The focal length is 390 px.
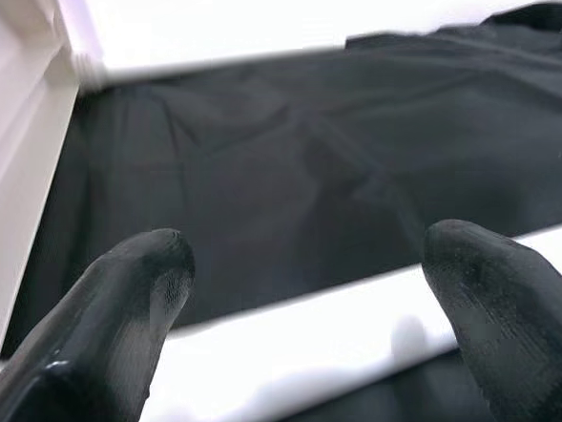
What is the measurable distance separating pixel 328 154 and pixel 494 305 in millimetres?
238

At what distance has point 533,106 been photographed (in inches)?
14.02

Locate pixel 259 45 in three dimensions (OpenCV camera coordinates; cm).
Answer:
(-3.4, -25.4, 59.2)

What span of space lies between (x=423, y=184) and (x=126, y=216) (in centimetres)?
19.7

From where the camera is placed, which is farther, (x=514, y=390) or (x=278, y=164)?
(x=278, y=164)

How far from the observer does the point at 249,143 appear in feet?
1.09

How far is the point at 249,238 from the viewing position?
221 mm

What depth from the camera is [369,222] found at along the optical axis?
0.22 metres

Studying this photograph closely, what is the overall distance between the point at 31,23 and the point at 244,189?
291 mm

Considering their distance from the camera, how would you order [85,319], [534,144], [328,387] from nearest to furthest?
[85,319] < [328,387] < [534,144]

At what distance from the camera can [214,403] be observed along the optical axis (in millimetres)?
115

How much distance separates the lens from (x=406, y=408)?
5.18 inches

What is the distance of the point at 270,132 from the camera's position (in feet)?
1.15

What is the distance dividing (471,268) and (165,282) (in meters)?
0.06

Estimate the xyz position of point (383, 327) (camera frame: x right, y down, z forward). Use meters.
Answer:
(0.035, 0.041, 0.134)

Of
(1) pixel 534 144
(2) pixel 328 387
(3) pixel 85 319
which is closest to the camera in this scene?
(3) pixel 85 319

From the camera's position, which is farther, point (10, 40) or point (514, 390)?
point (10, 40)

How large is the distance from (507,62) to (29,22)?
53.2 centimetres

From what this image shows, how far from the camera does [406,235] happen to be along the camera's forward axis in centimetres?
21.1

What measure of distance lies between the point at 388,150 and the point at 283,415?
8.99 inches

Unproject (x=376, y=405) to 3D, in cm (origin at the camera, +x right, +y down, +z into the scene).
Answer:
(3.3, 6.7, 13.2)

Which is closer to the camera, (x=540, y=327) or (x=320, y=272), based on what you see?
(x=540, y=327)

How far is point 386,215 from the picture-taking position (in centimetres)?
22.8
